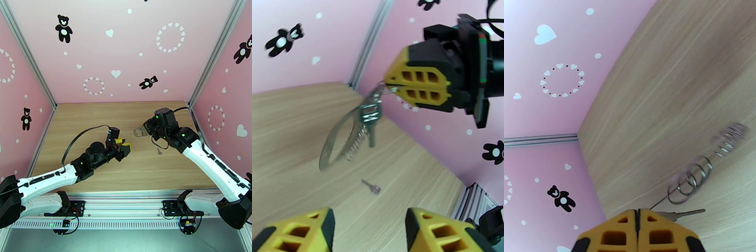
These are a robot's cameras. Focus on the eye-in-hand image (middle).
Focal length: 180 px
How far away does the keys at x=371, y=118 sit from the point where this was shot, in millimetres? 174 millimetres
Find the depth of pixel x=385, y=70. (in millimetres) 749 millimetres
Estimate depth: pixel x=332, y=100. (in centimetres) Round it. 63 centimetres
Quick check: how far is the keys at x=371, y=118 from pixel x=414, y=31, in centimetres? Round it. 61 centimetres
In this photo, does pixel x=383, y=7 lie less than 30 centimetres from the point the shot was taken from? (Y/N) N
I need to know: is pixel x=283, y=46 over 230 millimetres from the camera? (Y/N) Y
